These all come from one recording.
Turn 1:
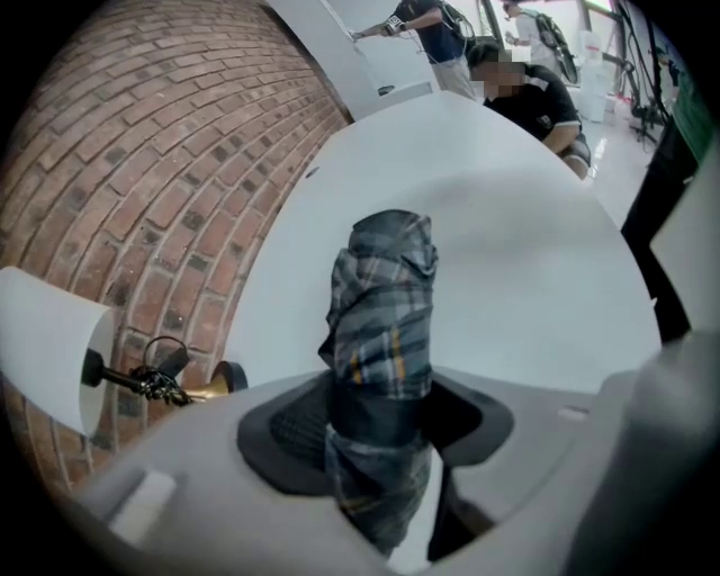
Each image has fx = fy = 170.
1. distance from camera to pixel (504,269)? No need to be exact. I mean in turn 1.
124 millimetres.
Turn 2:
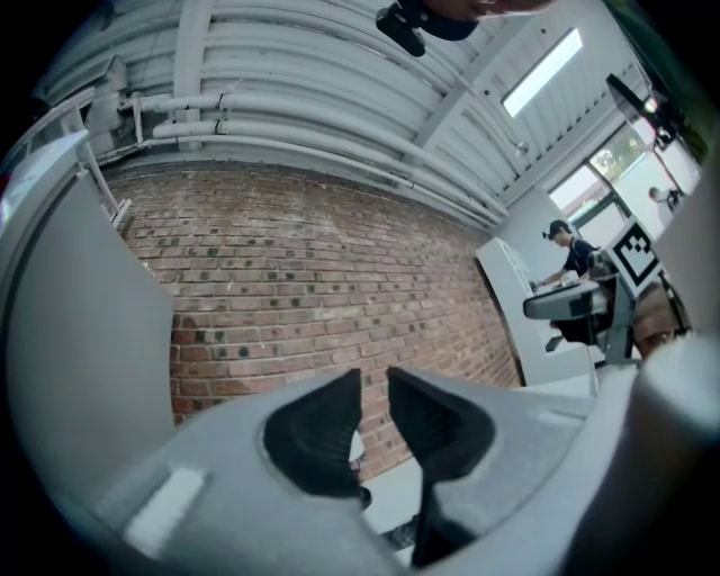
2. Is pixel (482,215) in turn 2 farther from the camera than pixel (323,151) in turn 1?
Yes.
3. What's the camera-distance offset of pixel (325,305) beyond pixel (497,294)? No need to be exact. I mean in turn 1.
79 millimetres.
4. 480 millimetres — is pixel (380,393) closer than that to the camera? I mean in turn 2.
No.
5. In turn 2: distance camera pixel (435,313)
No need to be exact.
957 millimetres.
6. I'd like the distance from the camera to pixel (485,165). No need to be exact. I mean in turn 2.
1580 millimetres.
